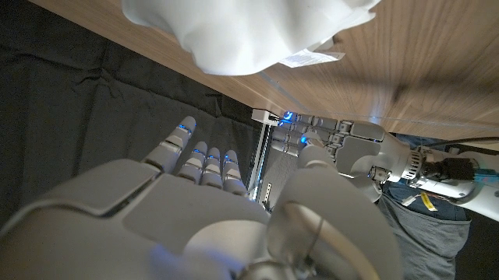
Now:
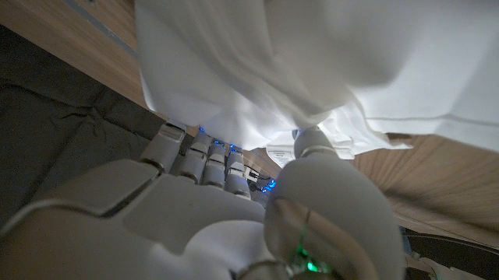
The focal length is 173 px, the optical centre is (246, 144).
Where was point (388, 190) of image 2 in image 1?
[428, 75]
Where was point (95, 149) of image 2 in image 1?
[117, 111]
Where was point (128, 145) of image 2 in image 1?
[145, 103]
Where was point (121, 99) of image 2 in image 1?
[125, 55]
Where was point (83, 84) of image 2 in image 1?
[85, 44]
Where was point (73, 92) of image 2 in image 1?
[80, 54]
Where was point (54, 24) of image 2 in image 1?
out of view
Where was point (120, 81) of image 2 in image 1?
[111, 17]
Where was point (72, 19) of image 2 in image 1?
out of view
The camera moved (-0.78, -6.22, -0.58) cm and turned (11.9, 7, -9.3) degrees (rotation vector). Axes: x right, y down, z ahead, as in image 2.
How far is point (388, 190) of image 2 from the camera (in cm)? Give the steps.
Same point in image 1: (428, 75)
Lens distortion: small, but non-square pixels can throw off triangulation
Estimated depth ~ 26.4 cm
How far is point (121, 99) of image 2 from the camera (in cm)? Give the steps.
Same point in image 1: (125, 55)
Lens distortion: small, but non-square pixels can throw off triangulation
Estimated depth ~ 45.4 cm
